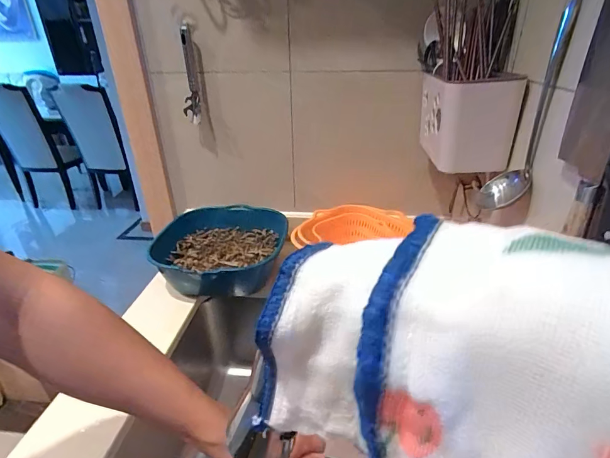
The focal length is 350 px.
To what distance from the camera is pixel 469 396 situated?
0.241 ft

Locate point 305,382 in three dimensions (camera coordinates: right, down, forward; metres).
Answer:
(0.000, 0.050, 0.116)

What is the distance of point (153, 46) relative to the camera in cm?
63.7

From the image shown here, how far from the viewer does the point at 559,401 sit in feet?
0.212

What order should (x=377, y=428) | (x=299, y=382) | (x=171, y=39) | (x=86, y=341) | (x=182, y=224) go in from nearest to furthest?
(x=377, y=428) < (x=299, y=382) < (x=86, y=341) < (x=171, y=39) < (x=182, y=224)

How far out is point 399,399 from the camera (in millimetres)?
82

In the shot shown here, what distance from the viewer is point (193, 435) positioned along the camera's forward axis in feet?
1.023

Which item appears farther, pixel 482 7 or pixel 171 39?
pixel 171 39

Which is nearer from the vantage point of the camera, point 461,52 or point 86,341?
point 86,341

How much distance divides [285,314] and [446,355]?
1.88 inches

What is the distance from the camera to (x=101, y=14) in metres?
0.617

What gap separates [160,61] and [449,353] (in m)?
0.725

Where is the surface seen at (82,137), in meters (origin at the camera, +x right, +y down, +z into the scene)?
(-1.543, -0.633, 2.443)

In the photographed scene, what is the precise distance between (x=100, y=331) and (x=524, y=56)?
624 millimetres

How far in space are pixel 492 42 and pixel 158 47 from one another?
0.553 m

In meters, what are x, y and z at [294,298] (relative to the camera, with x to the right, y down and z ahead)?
(-0.003, 0.021, 0.106)

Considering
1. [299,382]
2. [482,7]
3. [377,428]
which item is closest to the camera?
[377,428]

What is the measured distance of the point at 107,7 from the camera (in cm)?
60.7

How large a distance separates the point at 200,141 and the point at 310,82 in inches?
10.37

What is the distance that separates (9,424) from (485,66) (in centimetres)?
181.7

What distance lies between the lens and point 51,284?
11.41 inches

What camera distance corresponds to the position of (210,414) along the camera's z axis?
12.42 inches

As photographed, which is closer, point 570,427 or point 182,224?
point 570,427
